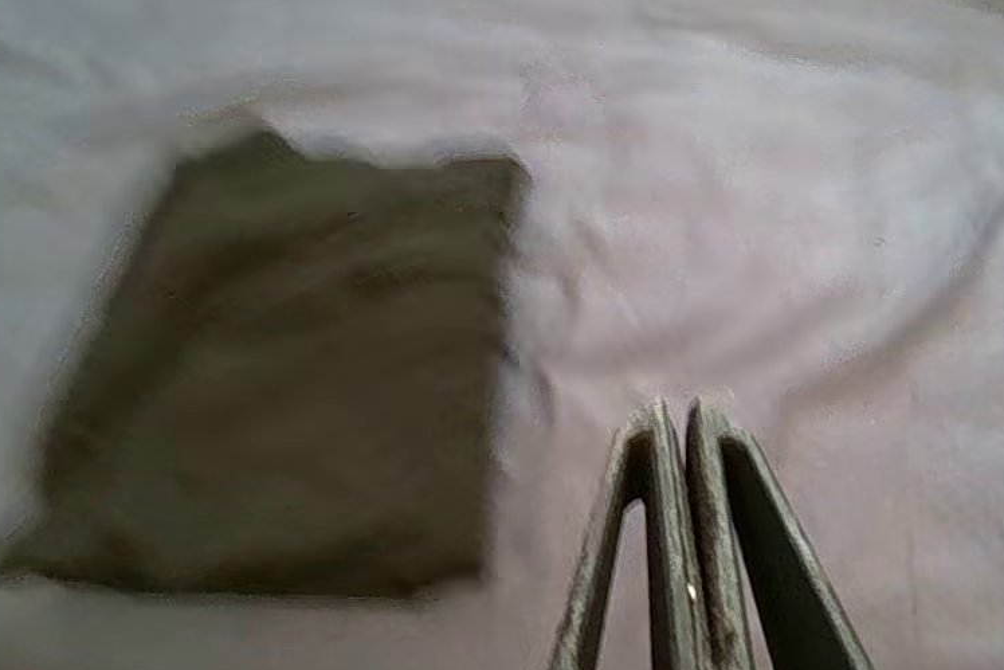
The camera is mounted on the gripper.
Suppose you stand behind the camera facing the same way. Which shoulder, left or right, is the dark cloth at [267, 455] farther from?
right
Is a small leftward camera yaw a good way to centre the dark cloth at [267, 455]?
yes
